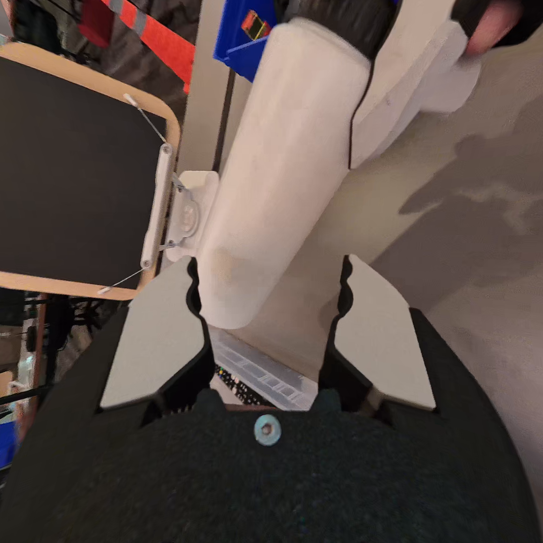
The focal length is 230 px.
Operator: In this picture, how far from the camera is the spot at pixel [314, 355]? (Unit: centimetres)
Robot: Approximately 33.7 cm
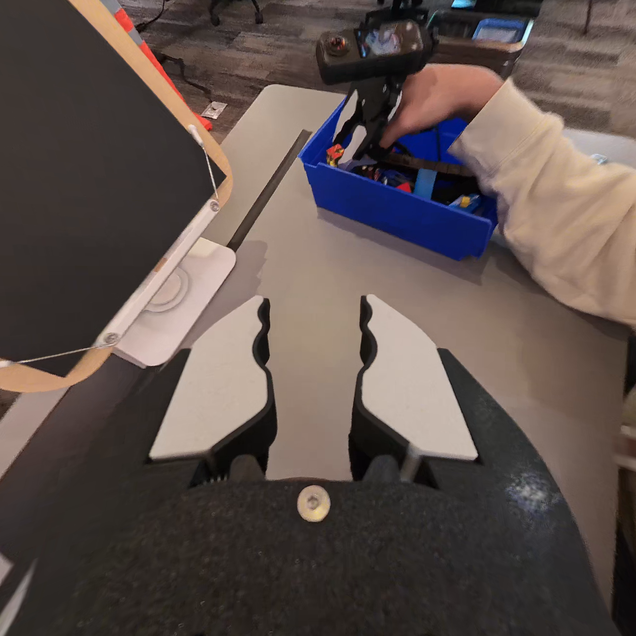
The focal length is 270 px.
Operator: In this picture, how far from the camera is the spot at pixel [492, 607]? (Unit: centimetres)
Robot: Approximately 3.8 cm
